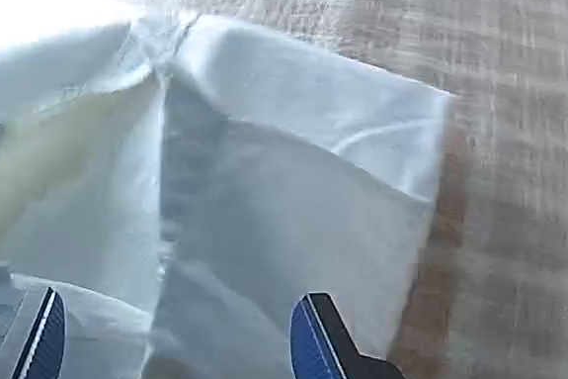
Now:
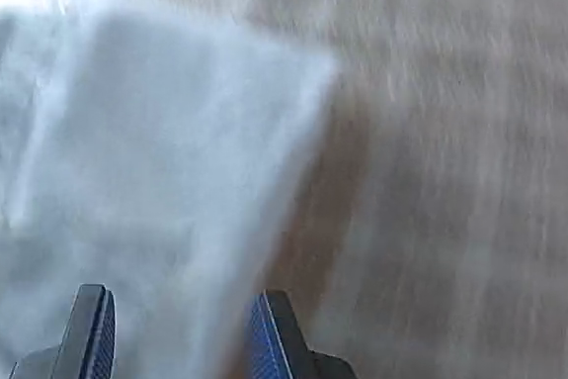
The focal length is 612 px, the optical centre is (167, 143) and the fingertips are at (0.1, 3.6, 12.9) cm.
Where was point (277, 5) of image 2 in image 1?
[363, 41]
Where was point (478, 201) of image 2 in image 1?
out of view
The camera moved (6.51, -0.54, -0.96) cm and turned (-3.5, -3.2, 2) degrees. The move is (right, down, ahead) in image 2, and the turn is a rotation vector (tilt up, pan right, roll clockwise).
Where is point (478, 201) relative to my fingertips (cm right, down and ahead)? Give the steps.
Match in image 1: out of view, so can't triangulate
Estimated depth ≈ 23.3 cm
Right of the camera ≈ 13.1 cm
Down from the camera ≈ 2.4 cm
Offset = (right, down, depth) − fingertips = (13.1, 2.4, 23.3) − (0.1, 3.6, 12.9) = (13.0, -1.2, 10.4) cm
Between the fingers? no
